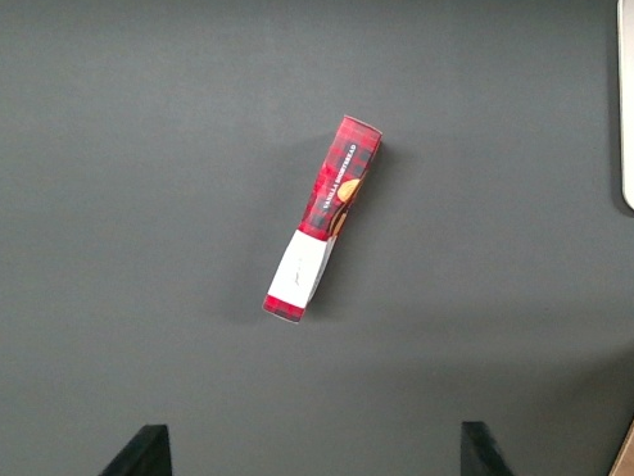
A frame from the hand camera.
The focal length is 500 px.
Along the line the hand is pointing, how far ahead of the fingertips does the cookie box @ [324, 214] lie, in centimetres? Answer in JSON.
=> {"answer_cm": 33.7}
